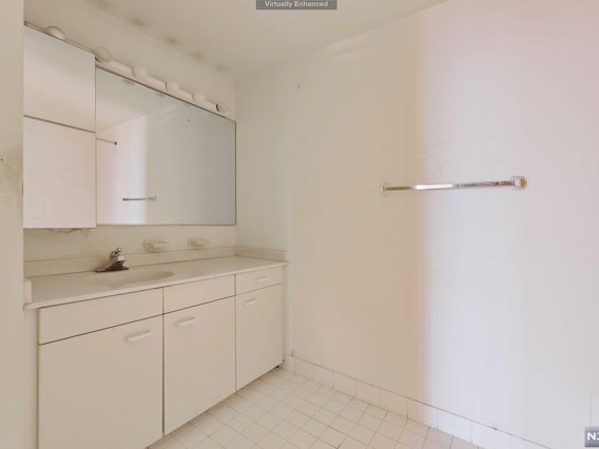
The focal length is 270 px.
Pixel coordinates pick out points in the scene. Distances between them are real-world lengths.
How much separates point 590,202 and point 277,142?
5.46 ft

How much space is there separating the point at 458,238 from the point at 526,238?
26 centimetres

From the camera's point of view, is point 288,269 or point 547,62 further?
point 288,269

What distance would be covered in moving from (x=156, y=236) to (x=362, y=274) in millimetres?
1323

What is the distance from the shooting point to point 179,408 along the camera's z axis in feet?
4.21

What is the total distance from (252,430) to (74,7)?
2.32m

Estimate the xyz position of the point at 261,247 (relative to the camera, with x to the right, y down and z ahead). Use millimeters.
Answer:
(-298, 174, 2071)

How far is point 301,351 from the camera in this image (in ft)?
6.13

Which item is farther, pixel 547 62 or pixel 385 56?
pixel 385 56

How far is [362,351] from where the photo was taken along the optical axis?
5.33 feet

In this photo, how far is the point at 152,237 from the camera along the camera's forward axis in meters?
1.71

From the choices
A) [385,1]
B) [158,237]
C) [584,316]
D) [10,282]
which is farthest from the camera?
[158,237]

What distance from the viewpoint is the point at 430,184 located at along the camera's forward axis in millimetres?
1383

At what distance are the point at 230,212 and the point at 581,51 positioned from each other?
2087 millimetres

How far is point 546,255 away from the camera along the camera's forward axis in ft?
3.75

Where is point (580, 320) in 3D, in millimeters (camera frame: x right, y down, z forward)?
(1113, 382, 1082)

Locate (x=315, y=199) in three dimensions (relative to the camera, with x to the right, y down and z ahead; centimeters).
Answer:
(11, -17, 181)

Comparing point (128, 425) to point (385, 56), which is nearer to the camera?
point (128, 425)

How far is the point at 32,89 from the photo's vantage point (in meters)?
1.15

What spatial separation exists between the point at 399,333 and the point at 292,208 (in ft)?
3.36

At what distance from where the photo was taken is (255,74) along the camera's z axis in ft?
6.87

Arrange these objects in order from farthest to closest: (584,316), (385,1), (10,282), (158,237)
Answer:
(158,237), (385,1), (584,316), (10,282)

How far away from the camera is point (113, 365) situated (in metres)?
1.07
